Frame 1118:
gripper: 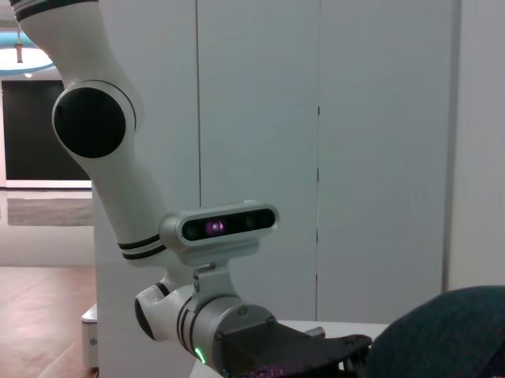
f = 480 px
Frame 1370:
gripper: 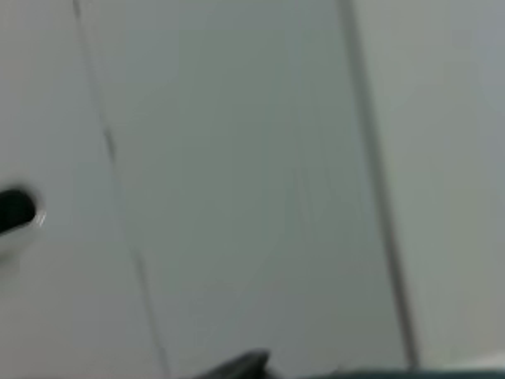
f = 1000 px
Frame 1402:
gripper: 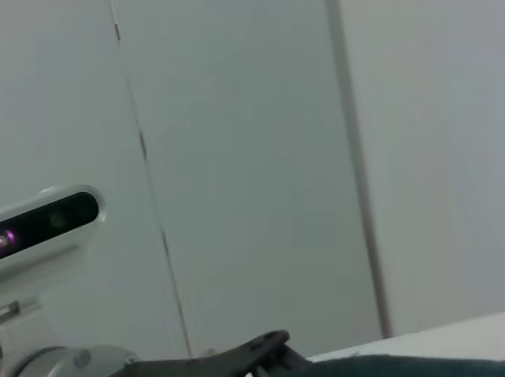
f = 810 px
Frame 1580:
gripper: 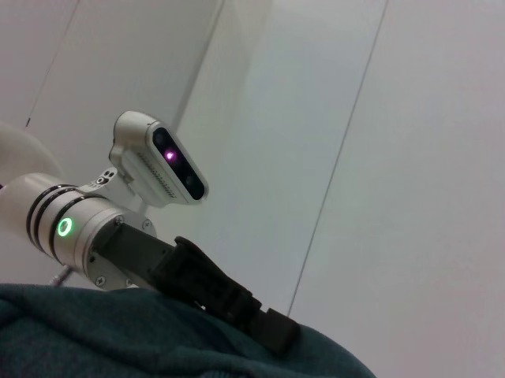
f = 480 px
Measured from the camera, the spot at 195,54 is 4.3 feet away.
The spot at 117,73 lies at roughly 4.0 feet from the camera.
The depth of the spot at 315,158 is 2.3 feet.
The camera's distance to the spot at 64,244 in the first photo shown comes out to 11.2 feet.
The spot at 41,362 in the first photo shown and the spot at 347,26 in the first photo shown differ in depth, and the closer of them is the spot at 347,26 in the first photo shown.
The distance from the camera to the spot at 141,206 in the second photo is 4.1 feet.
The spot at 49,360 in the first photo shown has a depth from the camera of 6.3 feet.
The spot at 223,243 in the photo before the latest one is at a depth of 4.1 feet.
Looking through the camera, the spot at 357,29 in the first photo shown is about 3.9 feet away.
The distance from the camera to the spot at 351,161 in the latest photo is 2.1 feet.
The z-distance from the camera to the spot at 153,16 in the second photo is 4.0 feet.
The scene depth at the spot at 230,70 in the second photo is 4.0 feet.
